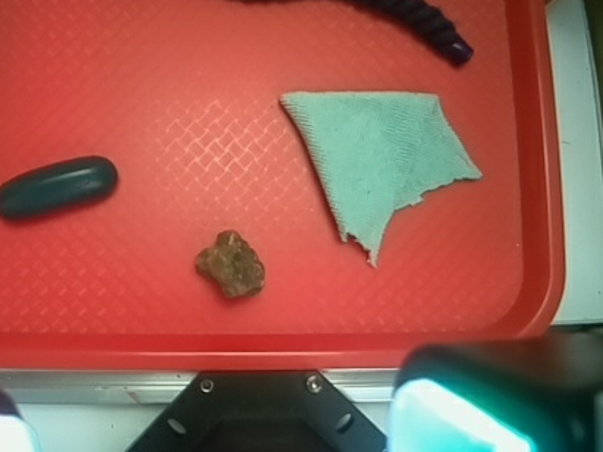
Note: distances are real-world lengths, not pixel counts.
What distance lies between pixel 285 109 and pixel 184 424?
188 millimetres

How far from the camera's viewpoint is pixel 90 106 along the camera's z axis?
27.3cm

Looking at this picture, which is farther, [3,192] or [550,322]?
[550,322]

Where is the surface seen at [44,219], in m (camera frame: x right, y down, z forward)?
(-0.146, -0.004, 0.260)

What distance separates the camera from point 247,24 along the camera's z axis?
11.69 inches

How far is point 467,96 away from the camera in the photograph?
319mm

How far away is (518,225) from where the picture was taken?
317 millimetres

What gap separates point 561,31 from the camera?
1.119 ft

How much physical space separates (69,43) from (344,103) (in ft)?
0.552

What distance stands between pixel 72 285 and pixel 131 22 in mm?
162

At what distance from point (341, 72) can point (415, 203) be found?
0.091 metres

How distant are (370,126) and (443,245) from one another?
8.4 cm

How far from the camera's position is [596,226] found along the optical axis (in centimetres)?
33.2

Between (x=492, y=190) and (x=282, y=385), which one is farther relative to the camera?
(x=492, y=190)

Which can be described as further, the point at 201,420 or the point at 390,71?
the point at 390,71

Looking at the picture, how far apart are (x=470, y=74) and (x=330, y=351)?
0.193 metres

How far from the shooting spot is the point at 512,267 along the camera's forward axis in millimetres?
313

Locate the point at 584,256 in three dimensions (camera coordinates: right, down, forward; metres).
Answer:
(0.180, 0.019, 0.328)

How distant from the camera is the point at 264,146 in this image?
0.954ft

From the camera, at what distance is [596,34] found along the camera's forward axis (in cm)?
34.1

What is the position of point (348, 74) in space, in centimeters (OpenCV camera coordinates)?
(2.9, -9.3, 30.6)
